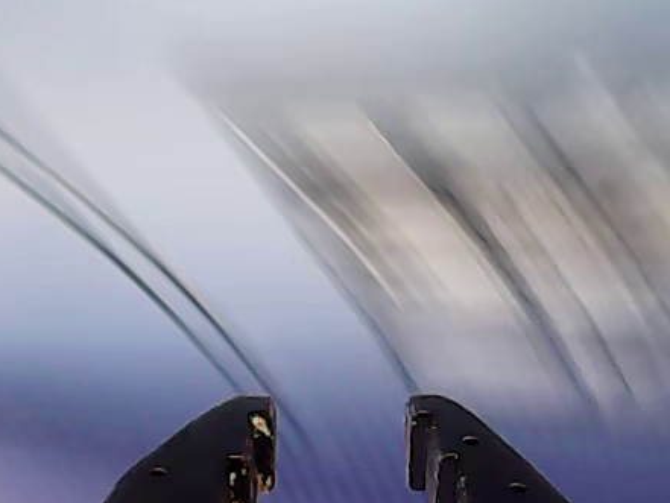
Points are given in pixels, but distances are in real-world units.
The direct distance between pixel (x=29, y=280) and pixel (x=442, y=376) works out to 0.109 m.
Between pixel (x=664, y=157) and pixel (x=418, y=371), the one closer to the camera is pixel (x=664, y=157).
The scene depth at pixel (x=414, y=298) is 0.217 m.
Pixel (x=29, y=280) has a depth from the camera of 0.255 m.
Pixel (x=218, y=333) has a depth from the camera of 0.242 m.
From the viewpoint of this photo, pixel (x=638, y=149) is 0.182 m away.
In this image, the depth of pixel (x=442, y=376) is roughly 0.225 m.
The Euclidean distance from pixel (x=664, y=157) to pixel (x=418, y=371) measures 0.077 m.
